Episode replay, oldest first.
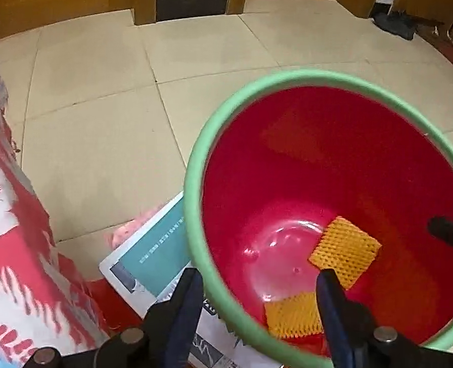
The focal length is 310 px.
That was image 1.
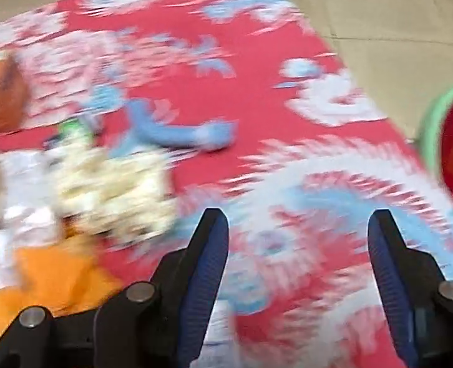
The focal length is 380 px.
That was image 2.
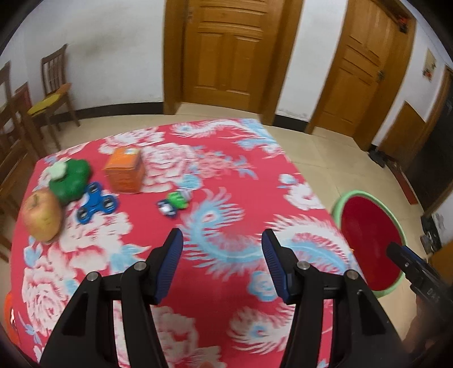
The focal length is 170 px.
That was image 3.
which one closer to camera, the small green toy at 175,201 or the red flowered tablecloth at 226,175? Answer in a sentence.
Between the small green toy at 175,201 and the red flowered tablecloth at 226,175, the one closer to the camera is the small green toy.
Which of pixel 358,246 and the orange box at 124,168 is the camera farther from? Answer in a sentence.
Of pixel 358,246 and the orange box at 124,168, the one with the larger depth is pixel 358,246.
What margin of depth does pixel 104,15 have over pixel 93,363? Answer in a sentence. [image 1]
From the viewpoint, pixel 104,15 is farther than pixel 93,363 by approximately 124.1 cm.
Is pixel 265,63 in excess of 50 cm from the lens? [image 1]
yes
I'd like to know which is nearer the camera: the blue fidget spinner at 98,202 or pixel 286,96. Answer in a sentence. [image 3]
Between the blue fidget spinner at 98,202 and pixel 286,96, the one closer to the camera is the blue fidget spinner at 98,202.
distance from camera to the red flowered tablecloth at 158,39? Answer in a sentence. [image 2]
From where the picture was taken, the red flowered tablecloth at 158,39 is about 31.5 cm away.
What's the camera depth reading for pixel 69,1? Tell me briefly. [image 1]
Along the camera's viewing axis, pixel 69,1 is 120.5 cm out.
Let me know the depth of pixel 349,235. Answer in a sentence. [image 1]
The estimated depth of pixel 349,235 from the camera is 29.8 cm.
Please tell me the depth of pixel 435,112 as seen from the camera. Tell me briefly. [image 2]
The range from the camera to pixel 435,112 is 28.9 cm.
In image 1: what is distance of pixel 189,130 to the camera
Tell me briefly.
Pixel 189,130 lies at roughly 94.5 cm from the camera.
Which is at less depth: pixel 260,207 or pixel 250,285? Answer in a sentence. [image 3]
Out of pixel 260,207 and pixel 250,285, closest to the camera is pixel 250,285.
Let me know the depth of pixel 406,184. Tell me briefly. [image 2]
The camera sees pixel 406,184 at a depth of 23.1 cm.
